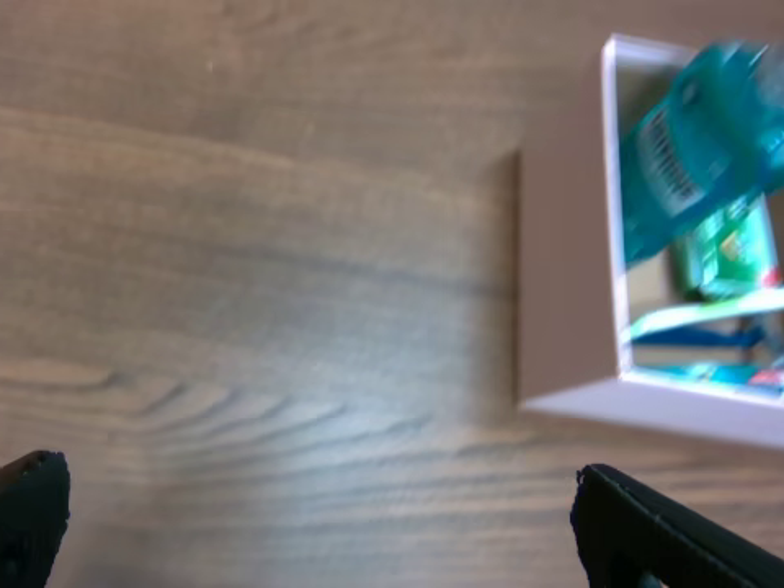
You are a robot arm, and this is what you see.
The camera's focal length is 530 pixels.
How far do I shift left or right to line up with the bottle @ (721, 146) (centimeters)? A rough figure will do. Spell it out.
Right: nineteen centimetres.
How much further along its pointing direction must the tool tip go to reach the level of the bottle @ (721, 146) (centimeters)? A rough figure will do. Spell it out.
Nineteen centimetres.
